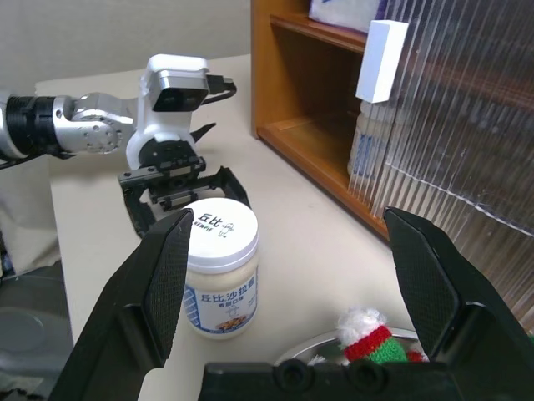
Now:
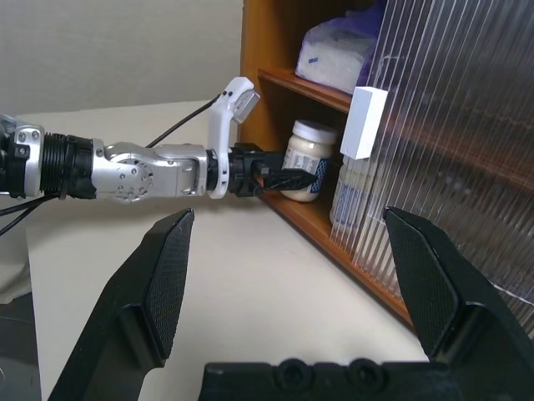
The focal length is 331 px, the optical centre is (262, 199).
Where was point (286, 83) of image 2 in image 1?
[299, 28]
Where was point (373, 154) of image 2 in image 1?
[392, 98]
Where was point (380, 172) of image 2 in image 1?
[399, 117]
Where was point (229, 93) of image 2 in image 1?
moved
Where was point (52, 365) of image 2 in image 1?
[82, 313]
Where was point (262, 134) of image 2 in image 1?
[277, 83]
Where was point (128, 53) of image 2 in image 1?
[138, 12]
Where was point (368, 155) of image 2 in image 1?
[386, 99]
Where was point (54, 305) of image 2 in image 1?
[80, 260]
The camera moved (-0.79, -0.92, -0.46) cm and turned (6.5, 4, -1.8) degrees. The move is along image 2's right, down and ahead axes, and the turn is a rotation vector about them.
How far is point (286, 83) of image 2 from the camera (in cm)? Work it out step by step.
Match in image 1: (299, 28)
Lens distortion: small
Corrected for the turn = (299, 28) rotated by (-6.5, -4, 1.8) degrees = (279, 75)
Parallax in y = 75 − 83 = -8 px, too small to triangulate
Depth by eye ≈ 36.1 cm
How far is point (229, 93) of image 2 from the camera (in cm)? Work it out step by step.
Match in image 1: it moved, so can't triangulate
Depth by eye ≈ 33.9 cm
